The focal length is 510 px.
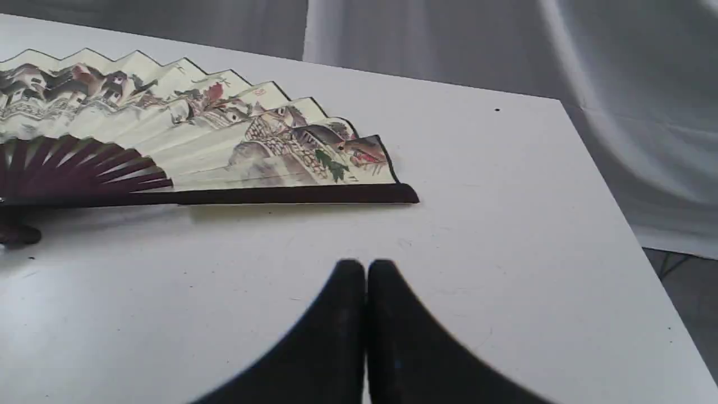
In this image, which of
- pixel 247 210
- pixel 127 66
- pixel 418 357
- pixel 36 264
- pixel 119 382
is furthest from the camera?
pixel 127 66

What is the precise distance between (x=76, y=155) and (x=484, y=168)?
14.75 inches

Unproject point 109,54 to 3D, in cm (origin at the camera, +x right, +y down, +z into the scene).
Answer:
(-30.6, -14.7, 61.1)

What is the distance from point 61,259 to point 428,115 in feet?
1.30

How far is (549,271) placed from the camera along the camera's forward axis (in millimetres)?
402

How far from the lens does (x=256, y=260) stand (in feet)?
1.20

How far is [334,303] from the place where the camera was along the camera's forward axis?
0.09 metres

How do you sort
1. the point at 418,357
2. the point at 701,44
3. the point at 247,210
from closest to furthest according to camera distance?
the point at 418,357 < the point at 247,210 < the point at 701,44

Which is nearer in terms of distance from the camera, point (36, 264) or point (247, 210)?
point (36, 264)

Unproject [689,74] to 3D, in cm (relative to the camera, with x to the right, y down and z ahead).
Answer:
(67.3, -21.5, 106.9)

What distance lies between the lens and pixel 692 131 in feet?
3.49

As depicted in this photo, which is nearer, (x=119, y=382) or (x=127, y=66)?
(x=119, y=382)

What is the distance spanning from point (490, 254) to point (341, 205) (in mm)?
129

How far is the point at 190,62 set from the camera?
24.30 inches

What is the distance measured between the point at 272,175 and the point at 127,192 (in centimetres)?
11.4

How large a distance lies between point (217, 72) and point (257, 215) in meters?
0.27

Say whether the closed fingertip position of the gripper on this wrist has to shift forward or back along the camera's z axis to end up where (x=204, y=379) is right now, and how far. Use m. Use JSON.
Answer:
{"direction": "forward", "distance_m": 0.166}

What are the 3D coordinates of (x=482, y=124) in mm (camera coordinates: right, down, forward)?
(136, -62, 595)

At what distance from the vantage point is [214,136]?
0.48 meters

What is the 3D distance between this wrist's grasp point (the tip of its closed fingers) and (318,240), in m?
0.27

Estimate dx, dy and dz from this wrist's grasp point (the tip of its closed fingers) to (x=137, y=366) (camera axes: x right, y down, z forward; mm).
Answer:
(-128, 76, 166)

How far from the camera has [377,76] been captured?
67.1cm

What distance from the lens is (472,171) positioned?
19.94 inches

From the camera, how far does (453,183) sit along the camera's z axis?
484mm

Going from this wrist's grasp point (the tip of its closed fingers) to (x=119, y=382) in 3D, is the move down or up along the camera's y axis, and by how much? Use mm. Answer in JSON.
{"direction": "down", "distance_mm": 82}

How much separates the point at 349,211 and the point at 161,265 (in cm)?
15.1

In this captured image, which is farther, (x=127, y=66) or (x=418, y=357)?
(x=127, y=66)
